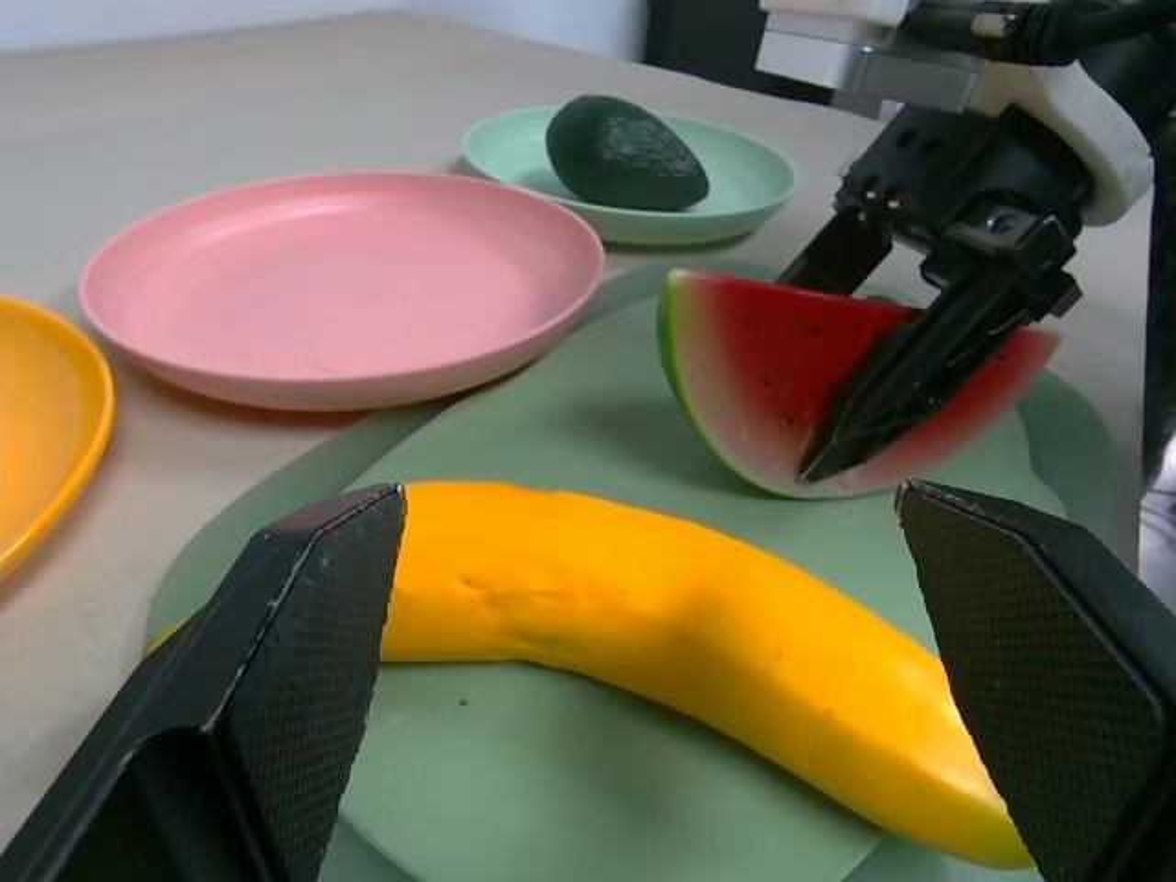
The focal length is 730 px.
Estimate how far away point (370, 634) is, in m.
0.088
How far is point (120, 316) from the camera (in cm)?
25.3
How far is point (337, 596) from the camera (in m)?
0.077
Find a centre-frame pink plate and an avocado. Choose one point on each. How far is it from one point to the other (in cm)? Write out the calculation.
Centre-frame pink plate: pixel (353, 289), depth ≈ 30.4 cm
Avocado: pixel (618, 157), depth ≈ 37.8 cm
Gap in the image plane ≈ 14.3 cm
Depth gap = 37.8 - 30.4 = 7.4 cm
Distance = √(gap in the image plane² + depth gap²) = √(14.3² + 7.4²) = 16.1 cm
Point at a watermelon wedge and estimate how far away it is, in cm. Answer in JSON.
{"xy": [757, 353], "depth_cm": 20.2}
